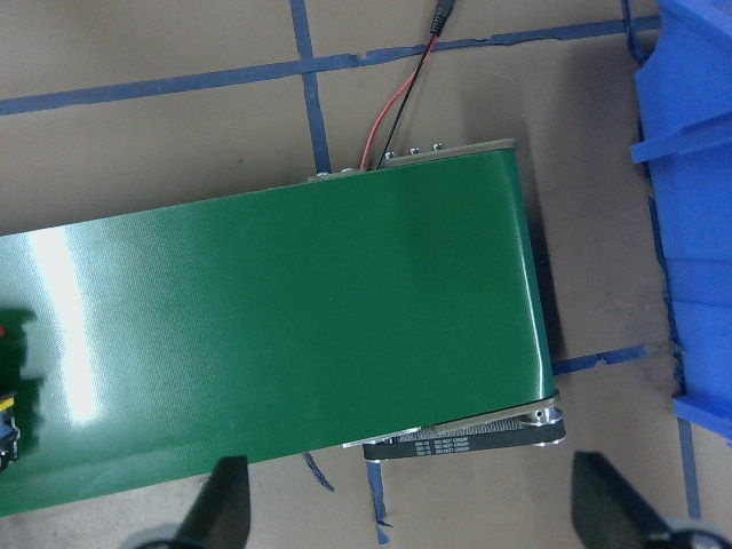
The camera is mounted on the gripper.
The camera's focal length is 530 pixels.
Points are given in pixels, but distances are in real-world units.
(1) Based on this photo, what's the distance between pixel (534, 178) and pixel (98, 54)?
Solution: 311 mm.
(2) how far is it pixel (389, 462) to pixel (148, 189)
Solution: 255 mm.
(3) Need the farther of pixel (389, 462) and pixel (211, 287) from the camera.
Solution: Pixel (389, 462).
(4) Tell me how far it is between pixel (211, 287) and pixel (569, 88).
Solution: 287 mm.
